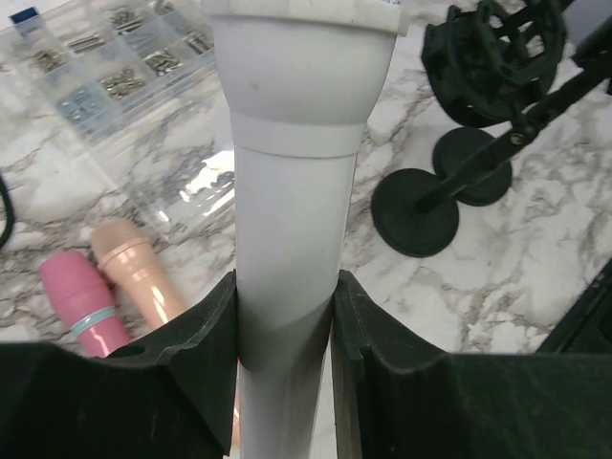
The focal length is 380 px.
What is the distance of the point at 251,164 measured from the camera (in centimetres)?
9.3

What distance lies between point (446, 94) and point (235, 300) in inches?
8.71

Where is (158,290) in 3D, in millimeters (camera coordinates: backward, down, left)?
(-330, 50, 133)

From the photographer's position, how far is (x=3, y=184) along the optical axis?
360mm

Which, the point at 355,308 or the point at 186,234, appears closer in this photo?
the point at 355,308

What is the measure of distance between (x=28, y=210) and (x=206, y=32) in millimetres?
288

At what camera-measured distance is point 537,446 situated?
0.096 ft

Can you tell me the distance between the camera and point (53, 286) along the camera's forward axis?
0.310m

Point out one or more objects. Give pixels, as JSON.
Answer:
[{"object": "clear parts box", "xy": [115, 67]}]

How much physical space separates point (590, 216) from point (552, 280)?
12.4 cm

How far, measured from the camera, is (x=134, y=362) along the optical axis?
0.063 metres

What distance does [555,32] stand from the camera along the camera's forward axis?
0.843 ft

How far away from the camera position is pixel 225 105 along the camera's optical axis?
44.0cm

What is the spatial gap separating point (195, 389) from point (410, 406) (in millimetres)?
41

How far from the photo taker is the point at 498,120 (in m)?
0.264

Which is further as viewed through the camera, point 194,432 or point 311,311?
point 311,311

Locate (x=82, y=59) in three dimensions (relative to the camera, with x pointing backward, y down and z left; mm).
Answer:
(-410, -193, 250)

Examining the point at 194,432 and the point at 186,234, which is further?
the point at 186,234
